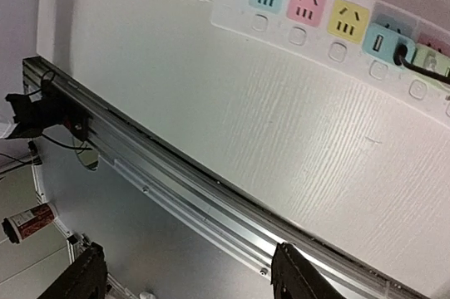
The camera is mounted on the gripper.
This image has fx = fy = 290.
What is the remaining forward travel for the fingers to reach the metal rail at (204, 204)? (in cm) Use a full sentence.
To be level with the metal rail at (204, 204), the gripper must still advance 25.4cm.
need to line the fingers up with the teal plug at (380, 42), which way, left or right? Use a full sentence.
In the photo, the teal plug at (380, 42) is found to the right of the gripper.
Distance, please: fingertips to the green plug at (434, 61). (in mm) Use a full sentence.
Measured from the fingertips, the green plug at (434, 61) is 202mm away.
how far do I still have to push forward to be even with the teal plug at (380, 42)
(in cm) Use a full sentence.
The forward offset of the teal plug at (380, 42) from the gripper's fingertips along the gripper's pointing direction is 11.7cm.
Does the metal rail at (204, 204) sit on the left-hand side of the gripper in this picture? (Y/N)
N.
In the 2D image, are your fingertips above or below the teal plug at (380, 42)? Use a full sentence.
In the 2D image, the fingertips are below the teal plug at (380, 42).
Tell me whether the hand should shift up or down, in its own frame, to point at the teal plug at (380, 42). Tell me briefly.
Go up.
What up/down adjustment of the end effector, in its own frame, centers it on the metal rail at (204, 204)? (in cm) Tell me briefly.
Go 21.4cm down.
